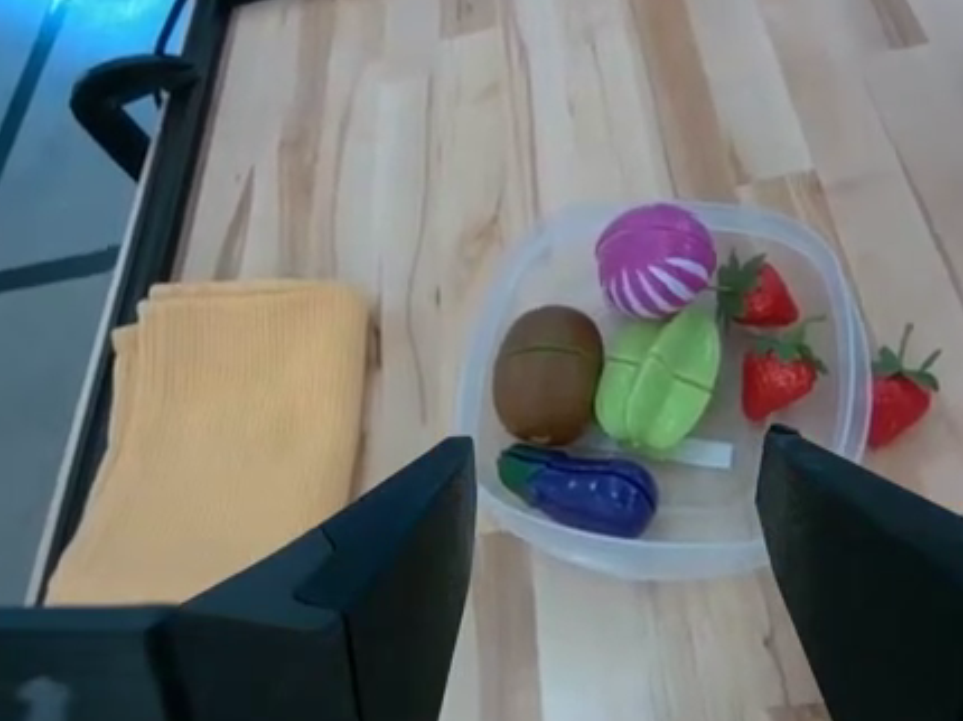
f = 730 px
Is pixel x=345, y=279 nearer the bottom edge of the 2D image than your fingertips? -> No.
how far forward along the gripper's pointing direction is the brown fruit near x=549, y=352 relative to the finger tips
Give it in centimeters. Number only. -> 20.2
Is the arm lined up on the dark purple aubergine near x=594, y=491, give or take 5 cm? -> No.
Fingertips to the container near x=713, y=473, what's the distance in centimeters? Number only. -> 23.3
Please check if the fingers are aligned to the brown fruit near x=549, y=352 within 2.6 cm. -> No.
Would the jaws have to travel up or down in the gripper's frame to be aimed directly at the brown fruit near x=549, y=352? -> down
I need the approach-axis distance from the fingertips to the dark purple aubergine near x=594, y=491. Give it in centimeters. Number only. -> 16.6
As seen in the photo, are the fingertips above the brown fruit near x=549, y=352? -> No.
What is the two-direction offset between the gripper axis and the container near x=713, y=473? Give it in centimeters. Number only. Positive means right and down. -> 6.6, 11.4
